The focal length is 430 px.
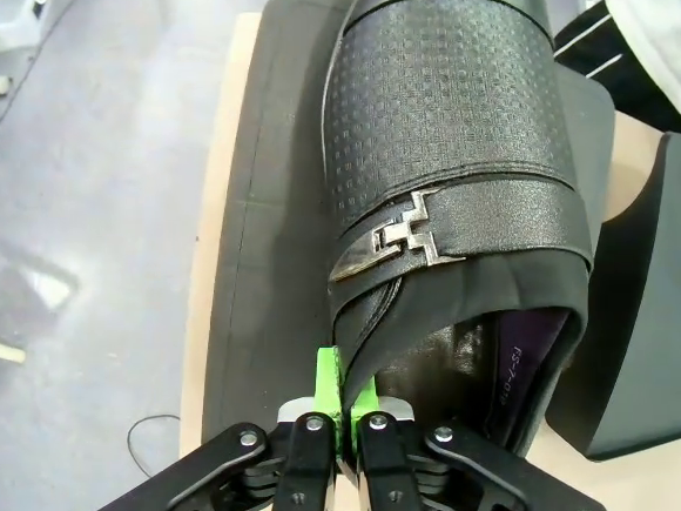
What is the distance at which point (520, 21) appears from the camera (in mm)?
118

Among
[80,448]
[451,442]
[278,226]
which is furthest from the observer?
[80,448]

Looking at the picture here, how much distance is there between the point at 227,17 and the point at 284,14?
3.994ft

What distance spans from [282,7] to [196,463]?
0.639 ft

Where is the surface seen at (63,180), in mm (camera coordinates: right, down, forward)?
(-814, -224, 1055)

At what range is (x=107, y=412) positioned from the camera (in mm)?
1043

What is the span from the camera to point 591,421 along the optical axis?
0.875 feet

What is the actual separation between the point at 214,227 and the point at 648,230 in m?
0.290

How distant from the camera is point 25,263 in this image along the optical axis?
3.341 feet

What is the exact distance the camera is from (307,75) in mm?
190

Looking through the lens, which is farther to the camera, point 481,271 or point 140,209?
point 140,209

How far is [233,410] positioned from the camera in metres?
0.213

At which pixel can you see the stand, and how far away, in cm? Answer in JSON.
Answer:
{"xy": [267, 208], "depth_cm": 19.8}

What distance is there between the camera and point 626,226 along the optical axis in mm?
261

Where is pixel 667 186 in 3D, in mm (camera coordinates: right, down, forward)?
(227, -48, 229)

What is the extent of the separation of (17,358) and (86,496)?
0.481m

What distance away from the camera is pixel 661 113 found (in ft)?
1.398

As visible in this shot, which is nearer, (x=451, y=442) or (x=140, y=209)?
(x=451, y=442)
